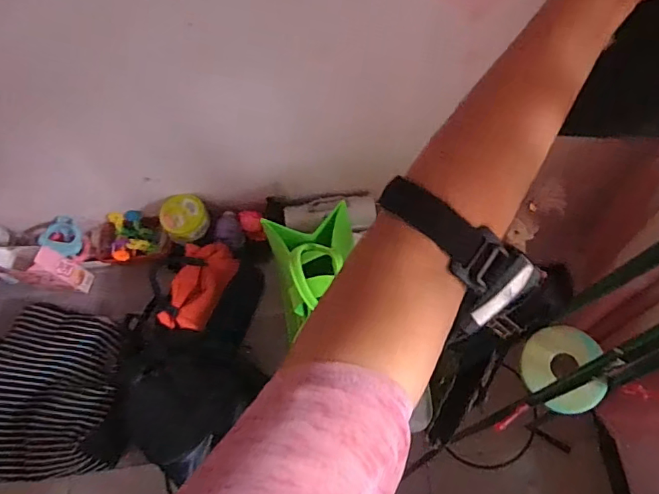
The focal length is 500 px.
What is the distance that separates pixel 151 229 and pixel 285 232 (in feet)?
1.436

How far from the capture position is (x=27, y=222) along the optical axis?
4.490 feet

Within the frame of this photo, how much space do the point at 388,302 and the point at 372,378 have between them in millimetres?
47

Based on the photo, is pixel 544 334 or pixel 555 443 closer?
pixel 544 334

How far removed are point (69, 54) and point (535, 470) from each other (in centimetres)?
186.4

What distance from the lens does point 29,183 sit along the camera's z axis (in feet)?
4.261

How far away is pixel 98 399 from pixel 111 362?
8.2cm

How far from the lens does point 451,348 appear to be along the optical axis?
1037mm

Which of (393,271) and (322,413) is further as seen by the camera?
(393,271)

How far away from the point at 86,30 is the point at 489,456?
167.0 centimetres

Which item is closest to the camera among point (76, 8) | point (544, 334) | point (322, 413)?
point (322, 413)

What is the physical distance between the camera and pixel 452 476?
1.674 meters

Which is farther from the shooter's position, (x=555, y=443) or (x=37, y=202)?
(x=555, y=443)

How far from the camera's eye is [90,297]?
1.371 m

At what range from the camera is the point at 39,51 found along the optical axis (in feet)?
3.578

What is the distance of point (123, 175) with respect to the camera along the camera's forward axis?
136.3 centimetres

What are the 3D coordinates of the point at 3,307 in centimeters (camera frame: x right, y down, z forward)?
(-81.7, 15.4, 139.1)

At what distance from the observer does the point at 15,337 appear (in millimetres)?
1209

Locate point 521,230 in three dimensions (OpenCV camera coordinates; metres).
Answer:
(0.401, -0.034, 0.991)

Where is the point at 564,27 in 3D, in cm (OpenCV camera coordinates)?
(13.6, -12.7, 27.1)

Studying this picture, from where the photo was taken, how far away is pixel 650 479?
142.1cm

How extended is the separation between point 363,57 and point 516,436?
1316 mm

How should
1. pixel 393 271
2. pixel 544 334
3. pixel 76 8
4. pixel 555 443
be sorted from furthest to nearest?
pixel 555 443, pixel 76 8, pixel 544 334, pixel 393 271
